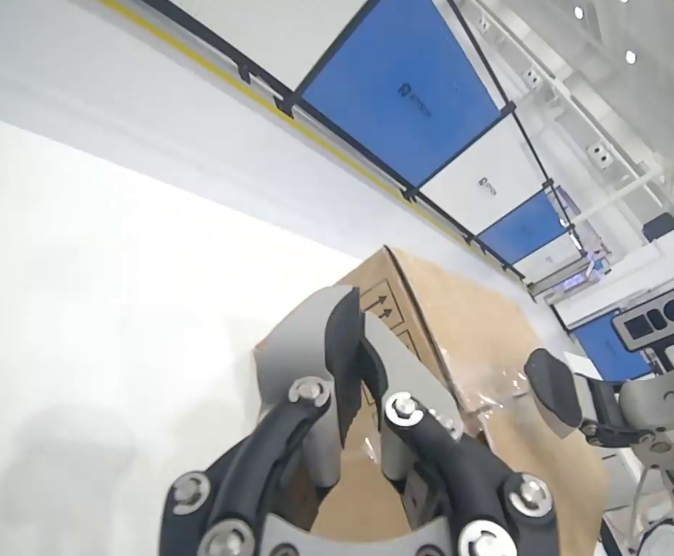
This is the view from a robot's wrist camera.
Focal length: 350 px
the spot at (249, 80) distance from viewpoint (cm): 229
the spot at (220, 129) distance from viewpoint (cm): 176
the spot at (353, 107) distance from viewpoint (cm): 258
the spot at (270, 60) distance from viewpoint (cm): 221
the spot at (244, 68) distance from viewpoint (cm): 223
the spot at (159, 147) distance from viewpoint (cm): 138
